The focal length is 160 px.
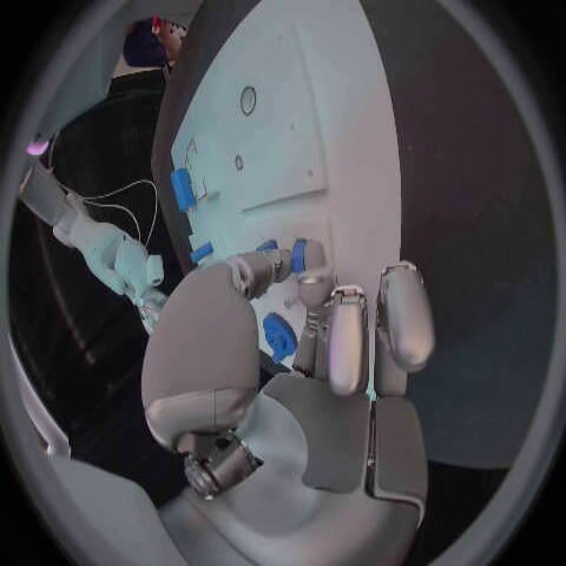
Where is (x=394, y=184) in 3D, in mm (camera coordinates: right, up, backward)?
(70, 50, -78)

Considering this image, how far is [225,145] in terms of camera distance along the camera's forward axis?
0.145 m

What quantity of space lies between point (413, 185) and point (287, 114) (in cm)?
9.7

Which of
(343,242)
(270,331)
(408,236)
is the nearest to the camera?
(408,236)

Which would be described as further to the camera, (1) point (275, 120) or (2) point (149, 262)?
(2) point (149, 262)

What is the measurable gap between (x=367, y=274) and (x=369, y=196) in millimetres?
48

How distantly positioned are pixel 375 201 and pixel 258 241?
0.402 feet

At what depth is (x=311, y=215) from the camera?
0.404ft

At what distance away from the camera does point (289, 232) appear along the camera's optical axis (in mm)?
140

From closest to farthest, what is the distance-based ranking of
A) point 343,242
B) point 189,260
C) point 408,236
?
point 408,236
point 343,242
point 189,260

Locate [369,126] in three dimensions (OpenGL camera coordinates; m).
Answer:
(0.053, 0.078, -0.072)

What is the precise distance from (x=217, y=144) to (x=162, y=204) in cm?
54.2

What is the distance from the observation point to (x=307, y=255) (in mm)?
125

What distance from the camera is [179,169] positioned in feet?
0.723

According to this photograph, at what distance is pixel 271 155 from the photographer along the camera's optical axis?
11.7 cm

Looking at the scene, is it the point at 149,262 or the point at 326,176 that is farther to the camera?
the point at 149,262

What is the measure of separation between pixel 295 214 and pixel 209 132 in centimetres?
15.0

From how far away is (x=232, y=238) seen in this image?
8.44 inches

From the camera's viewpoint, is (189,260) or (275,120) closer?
(275,120)

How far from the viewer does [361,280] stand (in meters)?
0.119

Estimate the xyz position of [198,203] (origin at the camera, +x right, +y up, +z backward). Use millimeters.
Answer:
(-158, 120, -256)

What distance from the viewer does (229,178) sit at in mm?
163

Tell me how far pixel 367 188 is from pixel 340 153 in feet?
0.086
